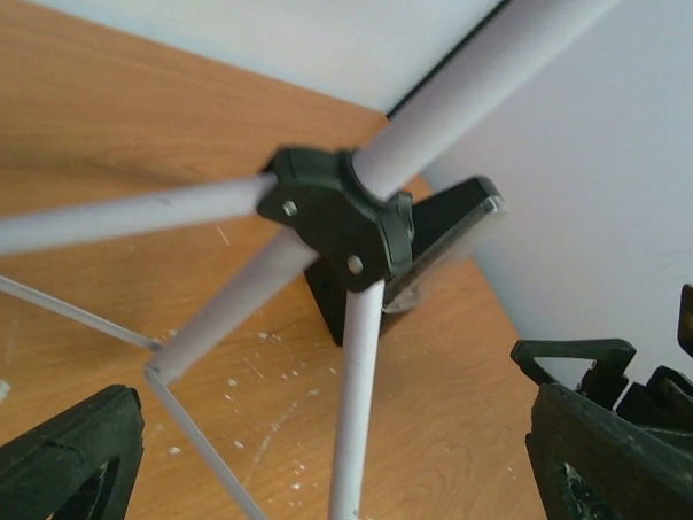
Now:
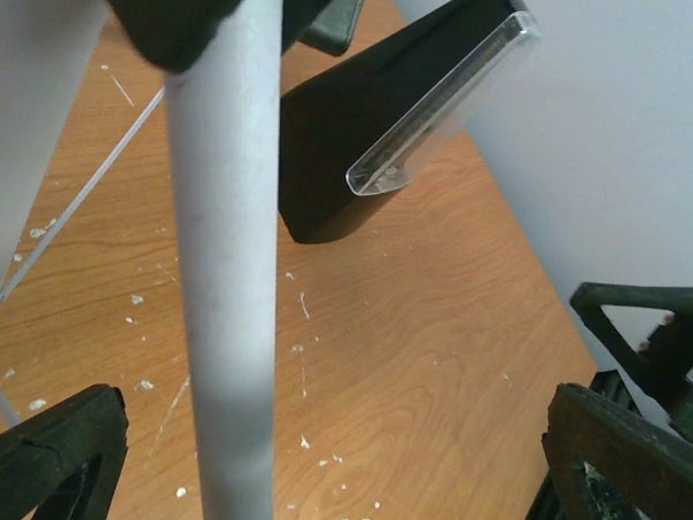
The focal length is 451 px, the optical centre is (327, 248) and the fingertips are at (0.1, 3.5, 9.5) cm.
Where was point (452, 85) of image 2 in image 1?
[451, 238]
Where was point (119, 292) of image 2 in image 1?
[221, 376]
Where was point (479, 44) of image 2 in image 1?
[466, 214]
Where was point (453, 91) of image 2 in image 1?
[452, 242]
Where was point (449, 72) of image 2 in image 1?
[448, 231]
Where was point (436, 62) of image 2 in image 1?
[440, 223]
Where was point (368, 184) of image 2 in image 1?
[392, 303]
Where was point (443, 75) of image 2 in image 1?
[445, 232]
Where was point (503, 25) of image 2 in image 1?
[481, 205]
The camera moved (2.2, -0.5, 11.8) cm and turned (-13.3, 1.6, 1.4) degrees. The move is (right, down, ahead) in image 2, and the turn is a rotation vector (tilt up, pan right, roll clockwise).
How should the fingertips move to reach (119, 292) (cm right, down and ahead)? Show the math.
In image 1: (221, 376)
Lens distortion: small
Corrected for the turn = (221, 376) rotated by (13.3, -1.6, -1.4) degrees = (214, 271)
Disparity in x = 214 - 119 = 95 px
Pixels from centre = 214 - 327 = -113 px
Depth = (focal length * move right - pixels from centre * move ahead) / disparity = (451 * 2.2 - (-113) * 11.8) / 95 = (992.2 - (-1333.4)) / 95 = 2325.6 / 95 = 24.5 cm
Right of the camera = (x - centre x) * depth / focal length = (119 - 327) * 24.5 / 451 = -11.3 cm
Down from the camera = (y - centre y) * depth / focal length = (292 - 248) * 24.5 / 451 = 2.4 cm
Offset = (right, down, depth) - fingertips = (-11.3, 2.4, 24.5) - (0.1, 3.5, 9.5) = (-11.4, -1.1, 15.0) cm
If I closed now, would that point be between the fingertips? no
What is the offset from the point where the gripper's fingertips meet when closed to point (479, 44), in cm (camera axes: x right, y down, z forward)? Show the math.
In image 1: (466, 214)
Lens distortion: small
Corrected for the turn = (466, 214) rotated by (13.3, -1.6, -1.4) degrees = (456, 102)
Disparity in y = 102 - 44 = 58 px
Pixels from centre = 102 - 248 = -146 px
Depth = (focal length * move down - pixels from centre * move ahead) / disparity = (451 * (-0.5) - (-146) * 11.8) / 58 = (-225.5 - (-1722.8)) / 58 = 1497.3 / 58 = 25.8 cm
Right of the camera: about 8.7 cm
Down from the camera: about -11.8 cm
Offset = (right, down, depth) - fingertips = (8.7, -11.8, 25.8) - (0.1, 3.5, 9.5) = (8.6, -15.3, 16.3) cm
If I closed now, would that point be between the fingertips? no
